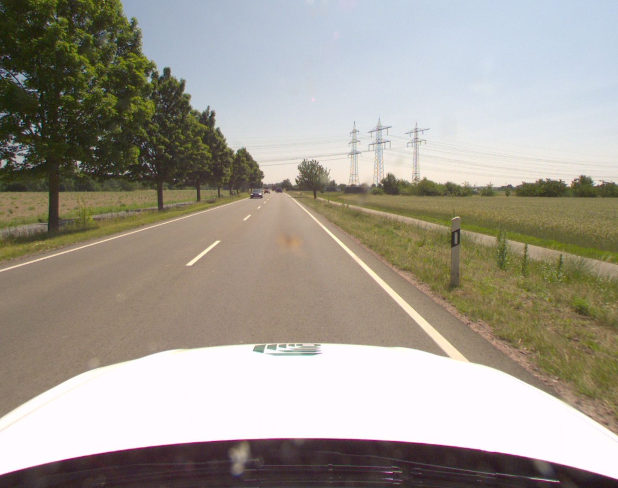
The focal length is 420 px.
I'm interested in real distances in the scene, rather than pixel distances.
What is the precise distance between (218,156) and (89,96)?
103ft

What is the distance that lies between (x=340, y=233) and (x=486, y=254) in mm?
4731

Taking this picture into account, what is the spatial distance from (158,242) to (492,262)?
8.68 meters

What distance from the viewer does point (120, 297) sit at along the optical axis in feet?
19.4

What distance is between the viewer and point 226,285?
666 cm

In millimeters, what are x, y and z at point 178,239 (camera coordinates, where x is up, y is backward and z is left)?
(163, -12847, 4126)

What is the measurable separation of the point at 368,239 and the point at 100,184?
11.8m

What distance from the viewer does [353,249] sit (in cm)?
1044

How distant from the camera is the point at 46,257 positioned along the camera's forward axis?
938 centimetres

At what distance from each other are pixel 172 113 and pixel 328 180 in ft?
135

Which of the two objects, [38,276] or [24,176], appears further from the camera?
[24,176]

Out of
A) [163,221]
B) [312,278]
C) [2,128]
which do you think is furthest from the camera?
[163,221]

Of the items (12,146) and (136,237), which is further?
(12,146)

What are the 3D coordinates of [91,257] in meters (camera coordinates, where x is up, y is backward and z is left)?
(-0.31, -9.25, 4.95)

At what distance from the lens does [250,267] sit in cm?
817

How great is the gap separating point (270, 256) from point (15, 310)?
516cm

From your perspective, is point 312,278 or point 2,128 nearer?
point 312,278

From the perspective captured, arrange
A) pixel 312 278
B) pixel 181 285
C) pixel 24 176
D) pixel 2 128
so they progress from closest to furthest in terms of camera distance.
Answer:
pixel 181 285 → pixel 312 278 → pixel 2 128 → pixel 24 176

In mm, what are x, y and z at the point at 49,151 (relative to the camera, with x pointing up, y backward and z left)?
(2906, -12636, 8418)

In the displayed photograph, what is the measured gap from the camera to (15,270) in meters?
7.88

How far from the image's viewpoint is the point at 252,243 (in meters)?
11.6

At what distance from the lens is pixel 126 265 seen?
8525 millimetres

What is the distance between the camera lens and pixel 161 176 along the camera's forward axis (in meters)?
30.1
